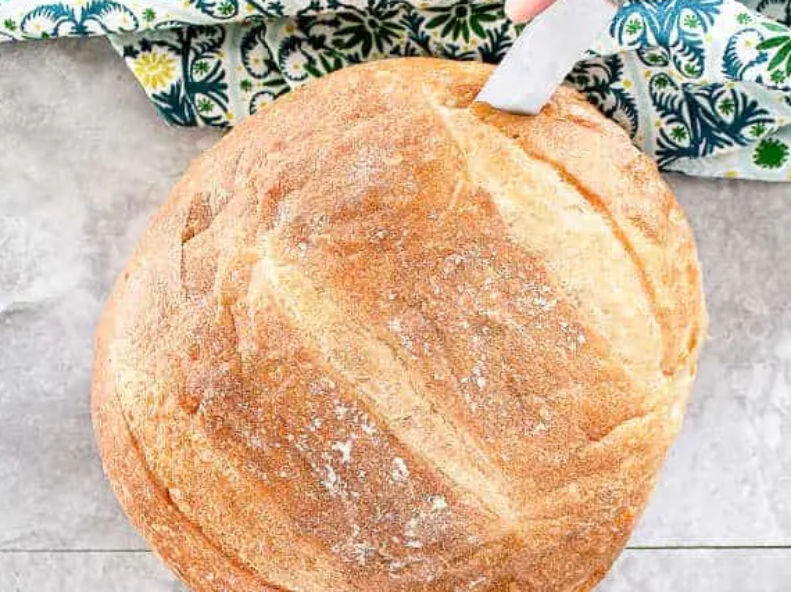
1. Determine whether the golden brown crust located at (x=400, y=362) is narrower than 12 cm. (Y/N)
N
